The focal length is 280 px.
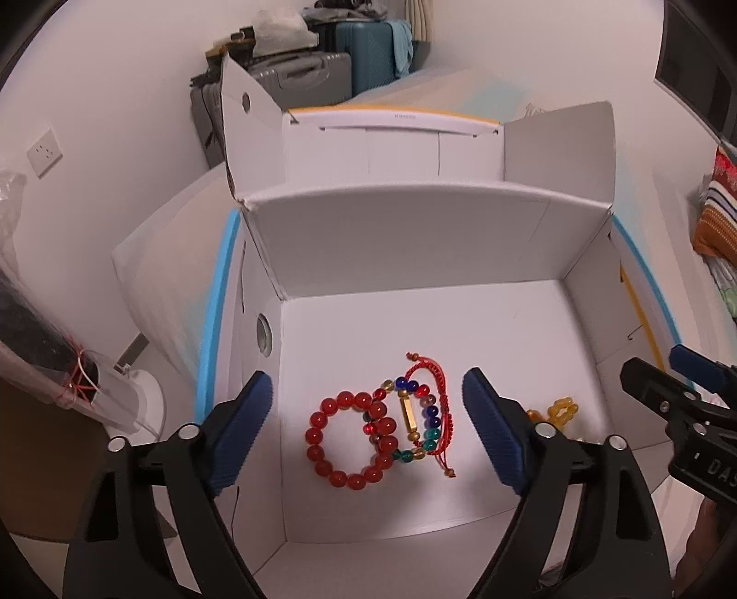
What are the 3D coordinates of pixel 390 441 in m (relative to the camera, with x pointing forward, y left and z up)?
(0.191, -0.018, -0.101)

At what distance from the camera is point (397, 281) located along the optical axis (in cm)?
26.2

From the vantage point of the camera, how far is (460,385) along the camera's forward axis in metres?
0.224

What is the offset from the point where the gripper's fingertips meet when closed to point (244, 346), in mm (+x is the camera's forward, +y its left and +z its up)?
(28, 73, 9)

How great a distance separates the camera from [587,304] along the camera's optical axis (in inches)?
9.62

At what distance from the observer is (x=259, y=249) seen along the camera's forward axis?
202 millimetres

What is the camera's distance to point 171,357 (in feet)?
0.916

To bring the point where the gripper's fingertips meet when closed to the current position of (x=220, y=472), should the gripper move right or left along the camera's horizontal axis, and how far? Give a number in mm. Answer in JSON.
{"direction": "left", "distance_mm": 40}

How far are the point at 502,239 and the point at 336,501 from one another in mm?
252

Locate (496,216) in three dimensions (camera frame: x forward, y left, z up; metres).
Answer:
(0.201, -0.104, 0.069)

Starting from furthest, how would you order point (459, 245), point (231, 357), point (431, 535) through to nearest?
point (459, 245), point (431, 535), point (231, 357)

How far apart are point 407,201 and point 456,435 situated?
182mm

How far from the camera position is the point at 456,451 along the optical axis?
195 millimetres

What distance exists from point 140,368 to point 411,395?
3.275 ft

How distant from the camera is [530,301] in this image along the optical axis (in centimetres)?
27.0

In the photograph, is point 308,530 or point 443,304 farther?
point 443,304

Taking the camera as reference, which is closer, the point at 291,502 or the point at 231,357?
the point at 231,357

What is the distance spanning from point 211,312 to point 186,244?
236 mm

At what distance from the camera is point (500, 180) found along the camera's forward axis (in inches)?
15.31

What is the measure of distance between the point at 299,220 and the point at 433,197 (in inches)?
3.71

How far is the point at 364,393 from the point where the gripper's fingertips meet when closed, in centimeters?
8.5

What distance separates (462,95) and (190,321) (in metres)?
0.946

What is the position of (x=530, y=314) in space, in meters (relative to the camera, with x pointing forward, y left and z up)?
(0.262, -0.173, -0.011)

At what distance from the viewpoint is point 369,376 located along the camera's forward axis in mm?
229

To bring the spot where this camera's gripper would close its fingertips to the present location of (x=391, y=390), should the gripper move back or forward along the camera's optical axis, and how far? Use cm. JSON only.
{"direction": "forward", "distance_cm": 8.7}

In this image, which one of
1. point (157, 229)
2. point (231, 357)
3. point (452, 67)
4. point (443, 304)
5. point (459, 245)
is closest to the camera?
point (231, 357)

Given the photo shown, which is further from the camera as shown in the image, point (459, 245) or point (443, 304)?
point (443, 304)
